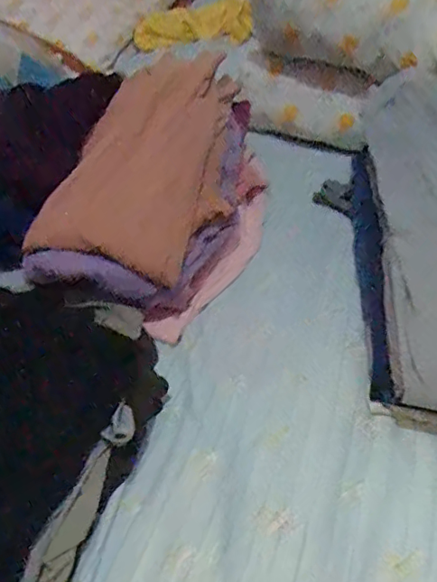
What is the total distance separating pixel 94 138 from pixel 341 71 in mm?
433

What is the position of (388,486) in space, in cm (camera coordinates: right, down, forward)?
(16.0, 18.5, 49.5)

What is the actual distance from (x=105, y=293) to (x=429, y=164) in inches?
16.87

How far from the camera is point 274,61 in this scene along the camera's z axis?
92.7 centimetres

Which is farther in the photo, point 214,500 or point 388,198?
point 388,198

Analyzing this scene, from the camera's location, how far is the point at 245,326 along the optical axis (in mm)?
645

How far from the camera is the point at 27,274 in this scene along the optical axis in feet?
1.918

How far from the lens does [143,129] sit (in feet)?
2.246

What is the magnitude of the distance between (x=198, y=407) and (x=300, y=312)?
0.656 feet

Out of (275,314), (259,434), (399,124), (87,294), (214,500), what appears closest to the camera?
(214,500)

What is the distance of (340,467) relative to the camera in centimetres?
50.8

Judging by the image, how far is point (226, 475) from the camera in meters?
0.493

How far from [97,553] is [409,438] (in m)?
0.320

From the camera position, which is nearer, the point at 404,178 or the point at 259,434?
the point at 259,434

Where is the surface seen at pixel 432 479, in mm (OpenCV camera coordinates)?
(202, 179, 501)

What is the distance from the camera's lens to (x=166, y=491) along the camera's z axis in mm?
473

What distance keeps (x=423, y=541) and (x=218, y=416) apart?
8.53 inches

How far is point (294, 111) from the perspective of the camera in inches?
37.27

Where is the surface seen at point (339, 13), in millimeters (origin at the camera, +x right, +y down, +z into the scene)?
(177, -409, 829)

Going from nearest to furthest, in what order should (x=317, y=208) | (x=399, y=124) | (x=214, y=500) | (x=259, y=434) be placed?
(x=214, y=500), (x=259, y=434), (x=399, y=124), (x=317, y=208)

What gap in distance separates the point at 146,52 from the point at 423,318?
939 mm

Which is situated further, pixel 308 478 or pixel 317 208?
pixel 317 208

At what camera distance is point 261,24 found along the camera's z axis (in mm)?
890
